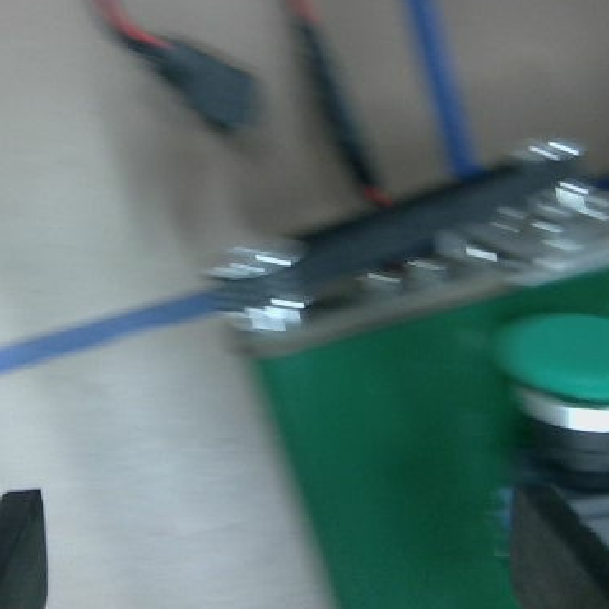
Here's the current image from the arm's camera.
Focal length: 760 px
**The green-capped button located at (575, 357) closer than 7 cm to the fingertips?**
no

